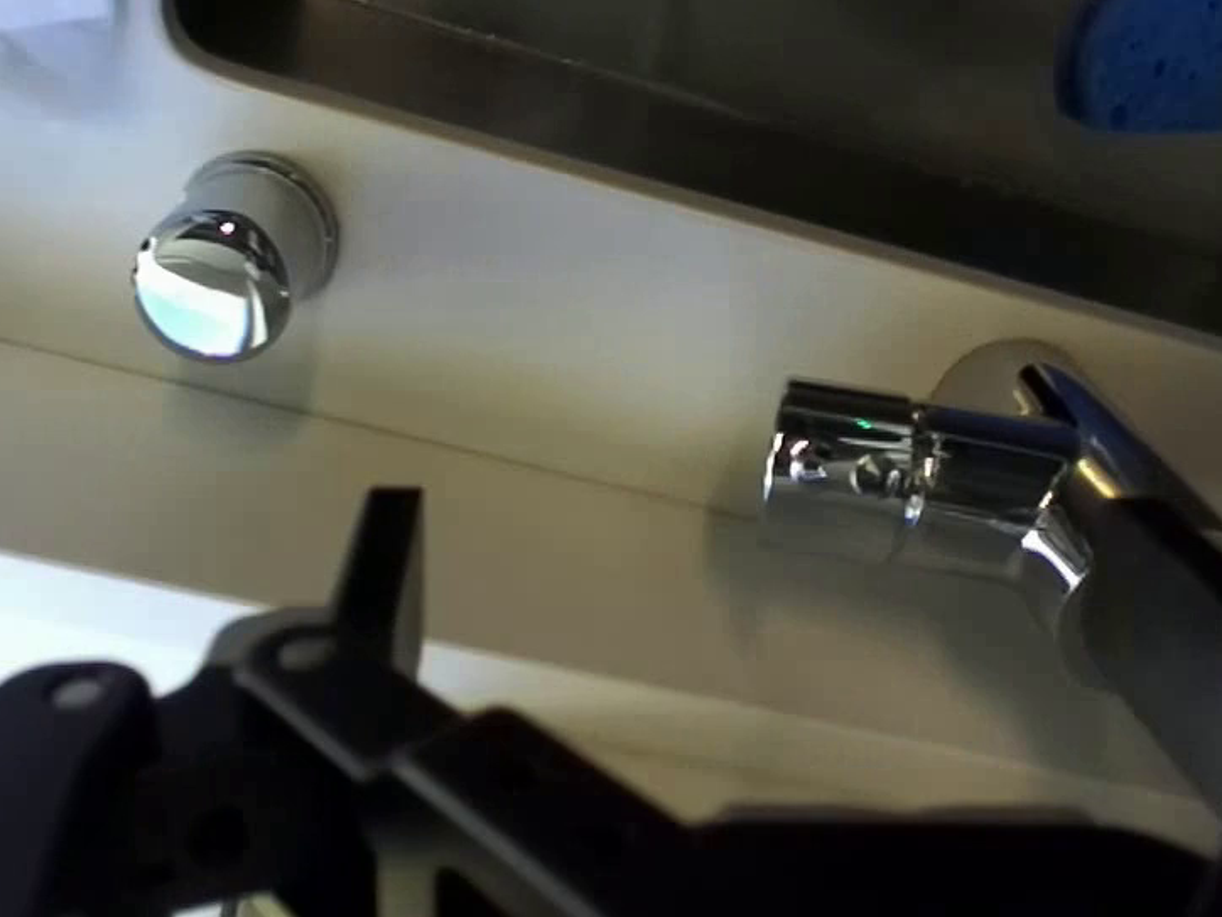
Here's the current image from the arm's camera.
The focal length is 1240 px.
(1) How far is the knob from where the picture was taken, in cm?
Solution: approximately 31.1 centimeters
(2) Would the knob make it through a 7 centimeters-wide passage? Answer yes or no.
Solution: yes
